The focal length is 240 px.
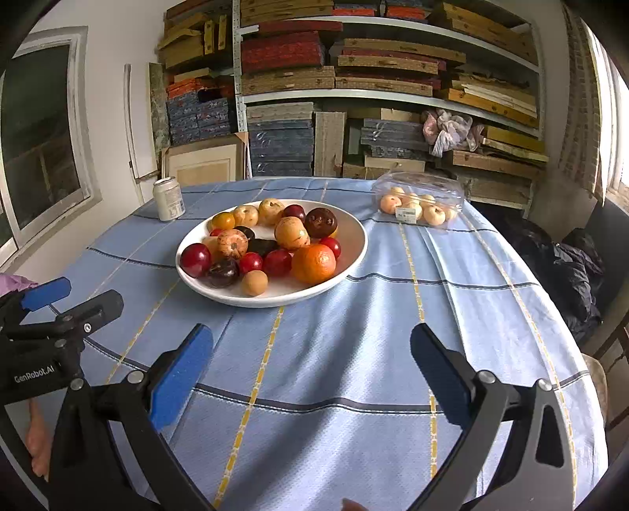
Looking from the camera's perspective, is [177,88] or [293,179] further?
[177,88]

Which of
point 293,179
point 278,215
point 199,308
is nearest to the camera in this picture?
point 199,308

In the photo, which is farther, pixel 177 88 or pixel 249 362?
pixel 177 88

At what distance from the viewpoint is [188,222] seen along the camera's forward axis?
1.483 feet

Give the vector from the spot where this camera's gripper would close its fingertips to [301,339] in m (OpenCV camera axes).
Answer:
(-0.010, 0.040, 0.091)

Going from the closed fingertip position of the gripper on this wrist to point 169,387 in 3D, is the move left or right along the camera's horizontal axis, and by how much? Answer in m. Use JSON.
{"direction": "left", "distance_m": 0.051}

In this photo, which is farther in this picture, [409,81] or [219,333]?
[409,81]

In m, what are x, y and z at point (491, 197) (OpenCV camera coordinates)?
(1.059, -0.359, 1.087)

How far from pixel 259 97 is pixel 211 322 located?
1.33m

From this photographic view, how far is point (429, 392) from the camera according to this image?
6.41 inches

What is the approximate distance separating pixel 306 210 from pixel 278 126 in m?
1.08

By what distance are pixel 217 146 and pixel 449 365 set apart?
4.946 ft

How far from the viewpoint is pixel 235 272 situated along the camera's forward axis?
0.27 meters

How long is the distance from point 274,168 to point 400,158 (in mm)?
735

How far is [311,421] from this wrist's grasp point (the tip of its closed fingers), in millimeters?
89

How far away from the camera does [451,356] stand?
2.98 inches

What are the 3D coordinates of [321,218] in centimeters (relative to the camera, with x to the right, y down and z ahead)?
(1.4, -5.2, 30.8)

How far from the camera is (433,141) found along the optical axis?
3.395 feet

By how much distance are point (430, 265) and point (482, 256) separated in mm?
112

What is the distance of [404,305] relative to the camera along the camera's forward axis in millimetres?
250

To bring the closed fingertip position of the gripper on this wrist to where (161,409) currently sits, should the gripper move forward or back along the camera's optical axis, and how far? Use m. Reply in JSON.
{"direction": "back", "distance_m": 0.072}

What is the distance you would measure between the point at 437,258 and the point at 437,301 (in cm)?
9.2

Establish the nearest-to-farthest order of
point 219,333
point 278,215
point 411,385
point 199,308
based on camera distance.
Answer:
point 411,385
point 219,333
point 199,308
point 278,215

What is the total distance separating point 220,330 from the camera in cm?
22.8

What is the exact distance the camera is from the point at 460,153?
0.98 m

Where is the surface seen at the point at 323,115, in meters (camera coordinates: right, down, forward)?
(0.072, -0.798, 1.173)

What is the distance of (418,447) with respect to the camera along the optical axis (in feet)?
0.41
